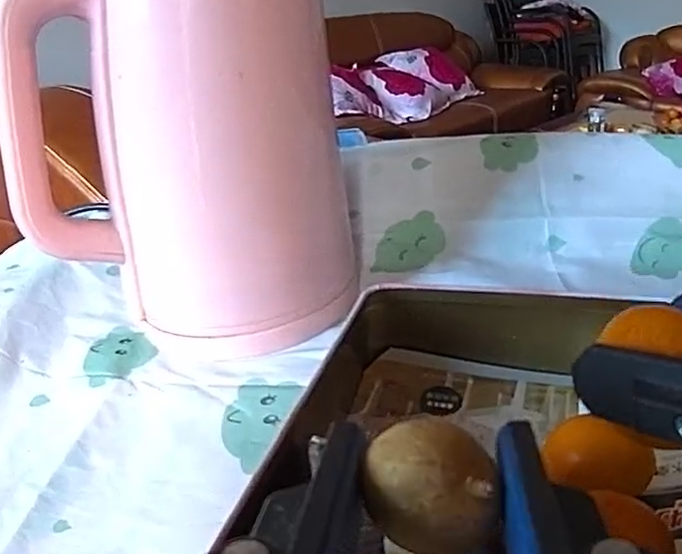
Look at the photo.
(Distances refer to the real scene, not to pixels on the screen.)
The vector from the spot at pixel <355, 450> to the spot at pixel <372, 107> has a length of 2520 mm.
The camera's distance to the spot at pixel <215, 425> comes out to 268 mm.
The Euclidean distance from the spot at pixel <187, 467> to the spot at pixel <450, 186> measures 275 mm.
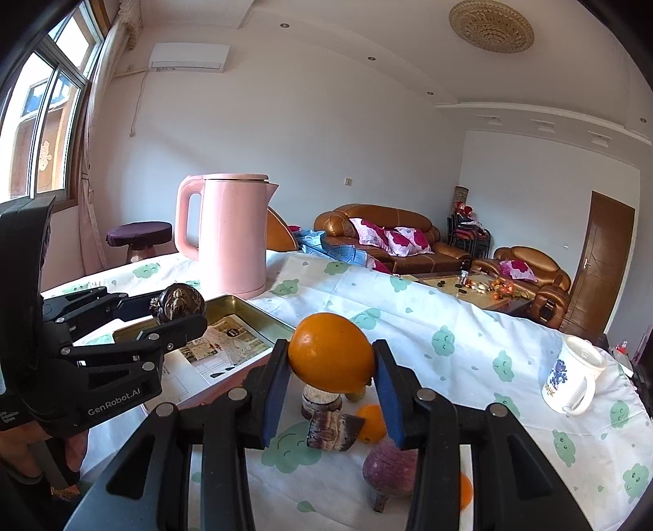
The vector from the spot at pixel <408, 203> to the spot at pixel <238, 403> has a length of 3917 mm.
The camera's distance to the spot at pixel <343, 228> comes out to 2612 mm.
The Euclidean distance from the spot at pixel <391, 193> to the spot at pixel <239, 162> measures 2123 mm.
